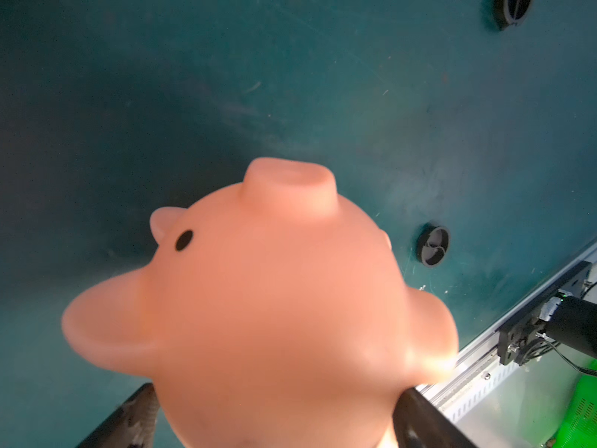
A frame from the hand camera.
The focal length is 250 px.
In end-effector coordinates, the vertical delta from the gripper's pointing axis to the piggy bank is 3.6 centimeters up.
